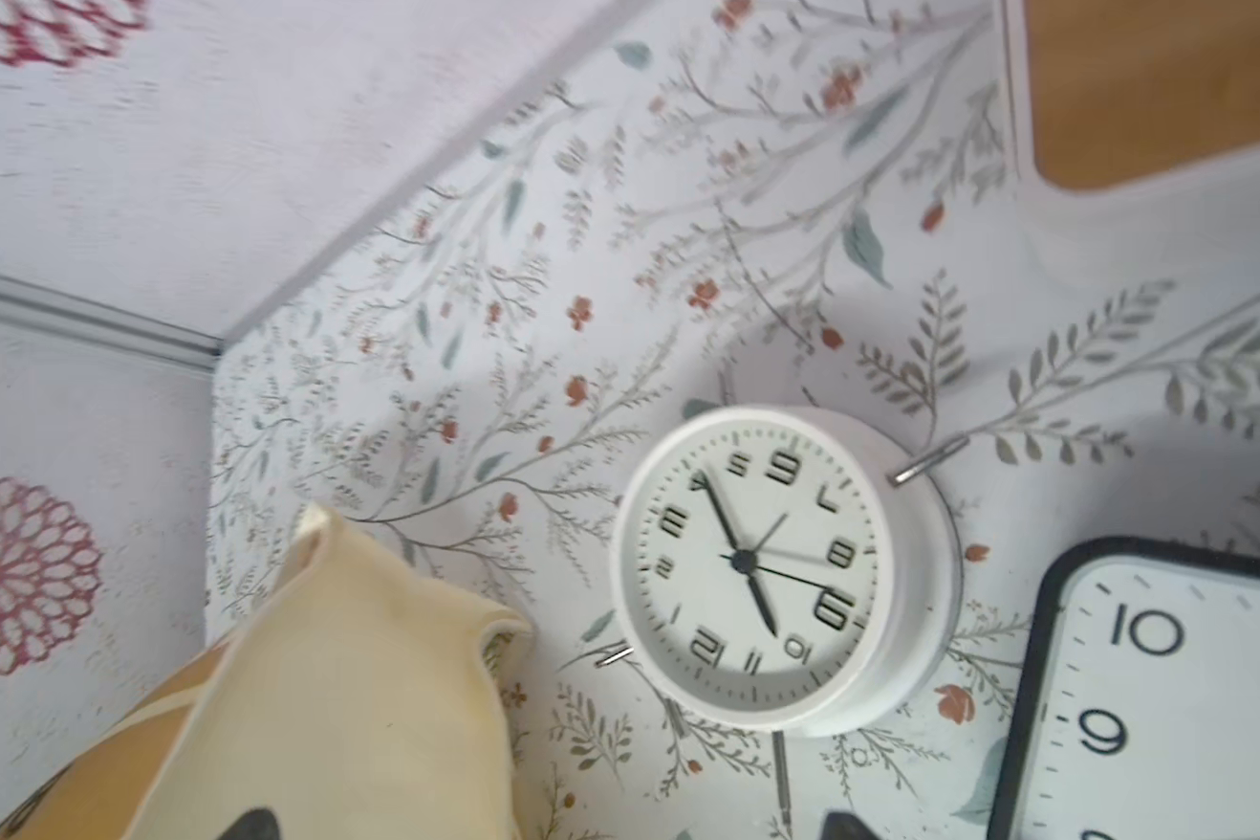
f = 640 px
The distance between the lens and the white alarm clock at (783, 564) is 21.5 cm.
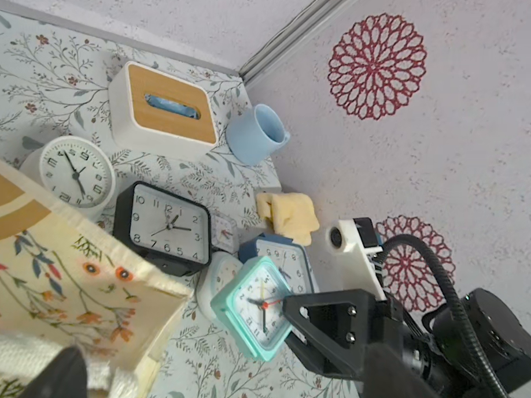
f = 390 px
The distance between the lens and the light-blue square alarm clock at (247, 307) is 32.1 cm.
